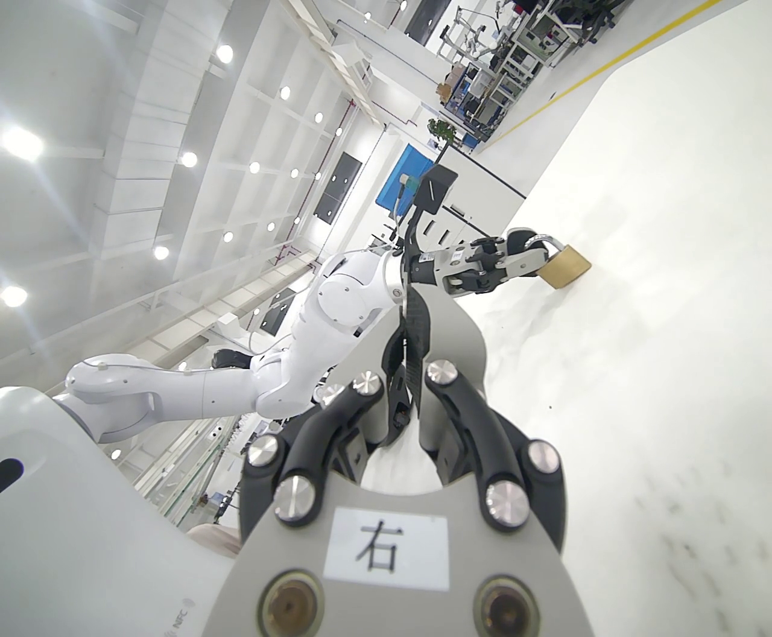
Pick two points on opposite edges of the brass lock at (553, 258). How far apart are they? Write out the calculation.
Actual size ≈ 4.0 cm
Edge pixels: (538, 274), (566, 246)
Apparent size = √((566 - 538)² + (274 - 246)²) = 40 px
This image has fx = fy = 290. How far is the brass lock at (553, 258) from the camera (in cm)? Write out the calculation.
Distance from the camera = focal length · actual size / apparent size = 290 · 4.0 / 40 = 29.0 cm
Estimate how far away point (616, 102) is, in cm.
40.4
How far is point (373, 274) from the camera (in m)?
0.38
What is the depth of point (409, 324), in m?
0.12
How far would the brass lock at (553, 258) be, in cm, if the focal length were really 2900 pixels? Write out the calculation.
Distance from the camera = focal length · actual size / apparent size = 2900 · 4.0 / 40 = 290.0 cm
